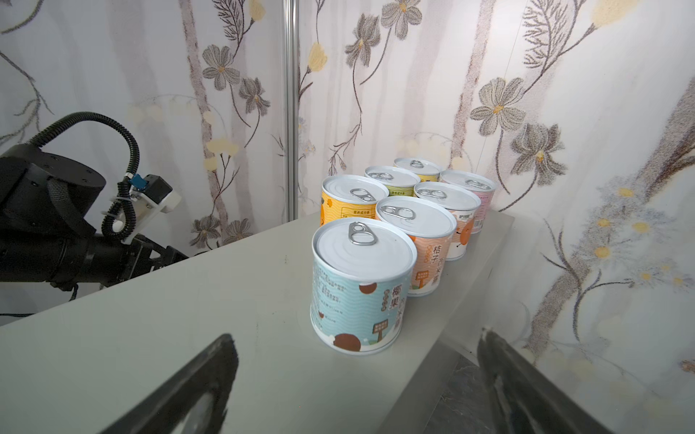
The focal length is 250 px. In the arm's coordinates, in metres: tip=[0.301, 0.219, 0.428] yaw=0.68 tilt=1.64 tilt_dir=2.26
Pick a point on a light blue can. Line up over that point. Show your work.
Light blue can: pixel (361, 286)
Where the gripper would land: below the image
Offset right in the image ≈ 0.006 m
Offset up in the image ≈ 0.050 m
Image right, in the arm's axes = (cos(yaw), sin(yaw)) = (cos(0.68), sin(0.68)) = (0.778, 0.629)
Image up, in the arm's axes = (-sin(yaw), cos(yaw)) = (-0.629, 0.778)
Move = offset right × image right + offset up × image up = 0.006 × (0.778, 0.629) + 0.050 × (-0.629, 0.778) = (-0.027, 0.043) m
New position = tip + move = (0.301, 0.219) + (-0.027, 0.043) = (0.274, 0.262) m
Length of the move = √((-0.027)² + 0.043²) = 0.051 m
Lined up to begin with (within 0.02 m)? 0.051 ≥ 0.02, so no
